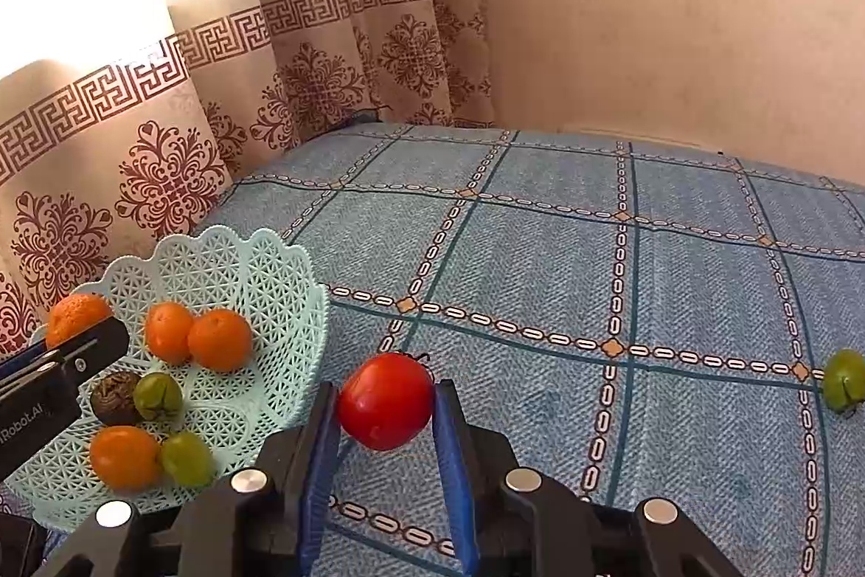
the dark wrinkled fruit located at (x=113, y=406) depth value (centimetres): 23
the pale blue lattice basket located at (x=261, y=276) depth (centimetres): 28
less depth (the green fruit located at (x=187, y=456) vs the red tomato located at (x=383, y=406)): red tomato
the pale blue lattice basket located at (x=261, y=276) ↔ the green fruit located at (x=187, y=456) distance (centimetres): 13
